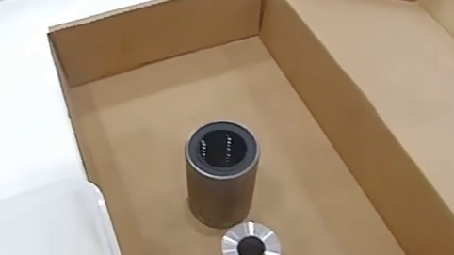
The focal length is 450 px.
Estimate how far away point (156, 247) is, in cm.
34.3
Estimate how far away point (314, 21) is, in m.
0.39
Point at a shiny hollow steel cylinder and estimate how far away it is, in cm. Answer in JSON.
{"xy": [249, 245], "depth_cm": 29.5}
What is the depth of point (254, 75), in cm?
43.7
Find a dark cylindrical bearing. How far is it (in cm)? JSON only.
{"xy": [223, 151], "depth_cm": 33.3}
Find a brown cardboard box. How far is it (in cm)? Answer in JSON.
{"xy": [399, 100], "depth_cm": 34.4}
